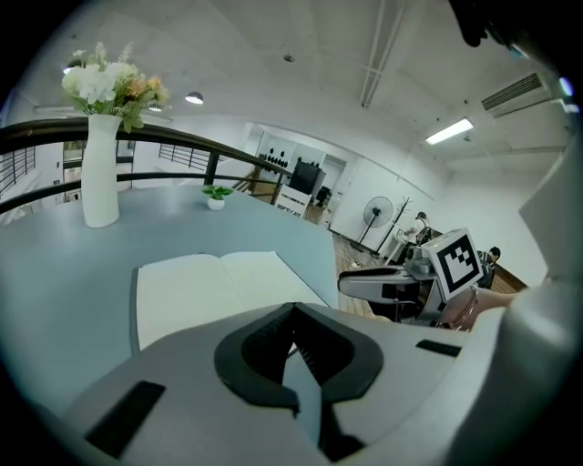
Prompt: What's the front-to-back distance from the point at (335, 129) to the point at (192, 167), relative to the camera? Use a full sentence.
Response: Relative to the camera, the point at (192, 167) is deeper than the point at (335, 129) by 0.91 metres.

Prompt: What's the front-to-back distance from the point at (254, 298) to the point at (230, 172), relative to the camera? Use a full sentence.
Response: Relative to the camera, the point at (230, 172) is deeper than the point at (254, 298) by 2.57 metres.

Prompt: what is distance between the point at (335, 129) and the point at (230, 172)
Use a full sentence.
Response: Going straight from the point at (335, 129) to the point at (230, 172) covers 2.72 metres.

Prompt: How much distance separates the camera from the point at (264, 114)? Use a full sentence.
Response: In camera coordinates, the point at (264, 114) has a depth of 3.04 metres.

